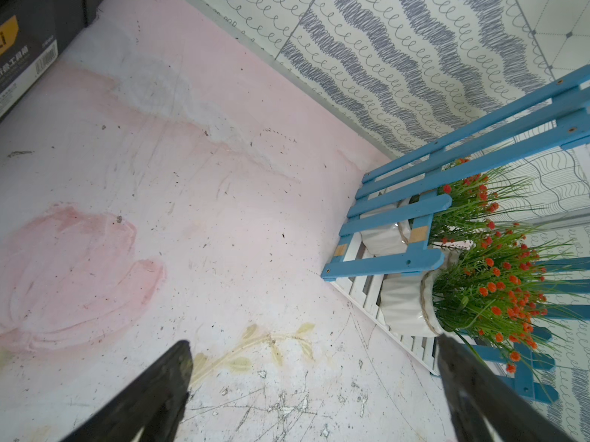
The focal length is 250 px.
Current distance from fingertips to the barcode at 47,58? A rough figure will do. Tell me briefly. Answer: Estimated at 12 inches.
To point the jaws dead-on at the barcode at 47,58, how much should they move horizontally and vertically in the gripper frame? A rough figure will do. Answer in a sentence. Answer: Move the gripper 9 inches to the left and 4 inches up.
